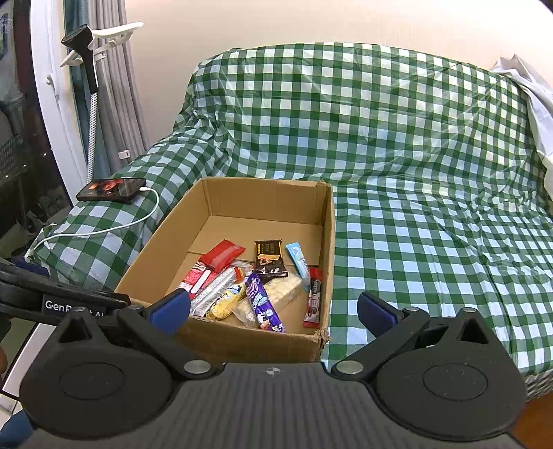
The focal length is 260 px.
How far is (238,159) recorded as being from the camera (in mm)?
773

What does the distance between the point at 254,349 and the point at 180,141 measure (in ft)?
1.974

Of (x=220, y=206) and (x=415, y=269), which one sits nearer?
(x=415, y=269)

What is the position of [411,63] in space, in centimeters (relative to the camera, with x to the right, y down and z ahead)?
(41.7, -51.1, 58.4)

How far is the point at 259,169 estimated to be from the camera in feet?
2.605

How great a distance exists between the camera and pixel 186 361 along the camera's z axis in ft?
0.194

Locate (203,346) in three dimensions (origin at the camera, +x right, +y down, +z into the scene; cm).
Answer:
(-8.9, 14.7, 29.8)

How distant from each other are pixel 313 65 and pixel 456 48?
552mm

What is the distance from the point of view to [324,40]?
26.94 inches

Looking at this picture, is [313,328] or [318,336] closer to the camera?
[318,336]

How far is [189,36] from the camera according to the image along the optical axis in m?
0.753

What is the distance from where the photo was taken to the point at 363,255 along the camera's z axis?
51.0cm

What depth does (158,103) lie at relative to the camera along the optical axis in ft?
3.155

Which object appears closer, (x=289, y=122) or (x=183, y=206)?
(x=183, y=206)

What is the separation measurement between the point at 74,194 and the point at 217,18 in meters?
0.975

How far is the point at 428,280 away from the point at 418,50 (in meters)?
0.752

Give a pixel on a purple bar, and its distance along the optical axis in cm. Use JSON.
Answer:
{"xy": [264, 307], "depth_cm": 33.5}

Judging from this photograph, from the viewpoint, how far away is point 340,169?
739 millimetres
